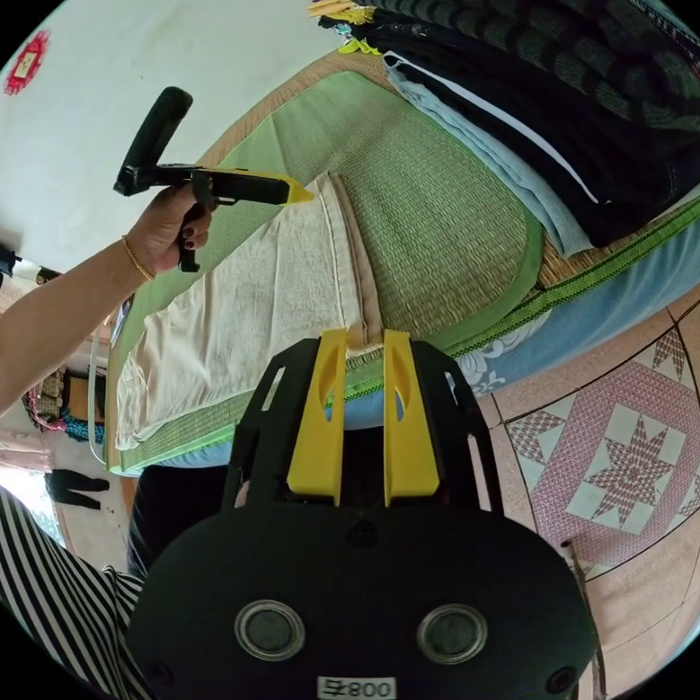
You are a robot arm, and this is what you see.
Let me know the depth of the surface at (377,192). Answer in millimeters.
That's 341 millimeters.
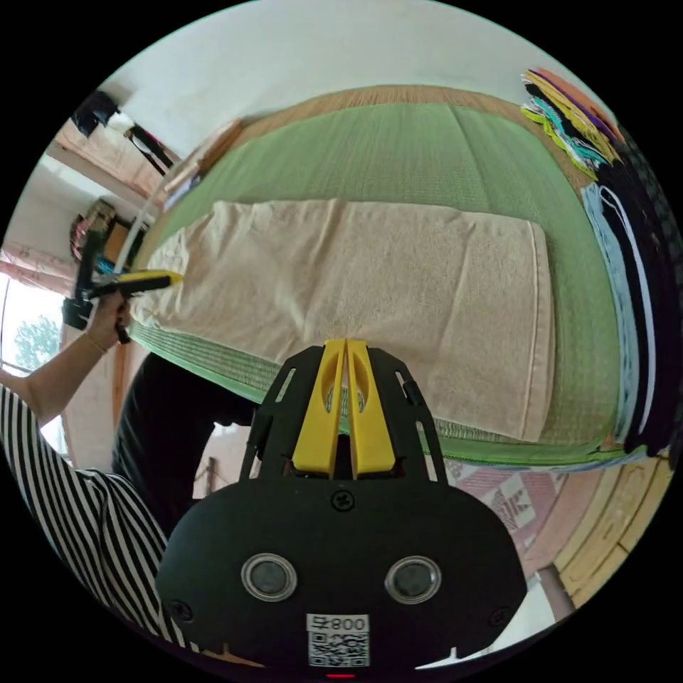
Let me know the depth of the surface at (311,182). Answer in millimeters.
That's 352 millimeters.
